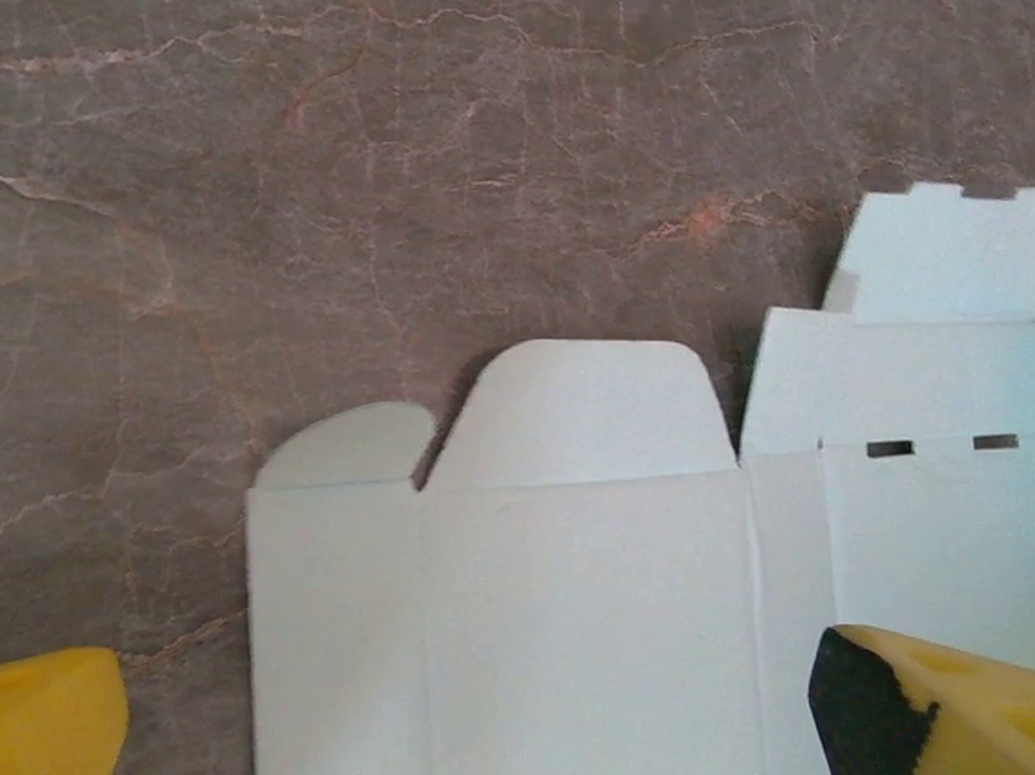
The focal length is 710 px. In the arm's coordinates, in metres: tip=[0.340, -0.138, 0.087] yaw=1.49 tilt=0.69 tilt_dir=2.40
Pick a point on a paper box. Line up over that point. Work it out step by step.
Paper box: at (555, 639)
Where the gripper would land: (321, 579)
Gap right in the image: about 0.061 m
Gap up in the image: about -0.020 m
Image right, in the arm's axes = (cos(yaw), sin(yaw)) = (cos(1.49), sin(1.49)) = (0.081, 0.997)
Image up, in the arm's axes = (-sin(yaw), cos(yaw)) = (-0.997, 0.081)
Move = gap right * image right + gap up * image up = 0.061 * (0.081, 0.997) + (-0.020) * (-0.997, 0.081) = (0.025, 0.059) m
New position = tip + move = (0.340, -0.138) + (0.025, 0.059) = (0.365, -0.079) m
Length of the move = sqrt(0.025^2 + 0.059^2) = 0.064 m
Lined up to begin with (within 0.02 m)? 0.064 >= 0.02, so no
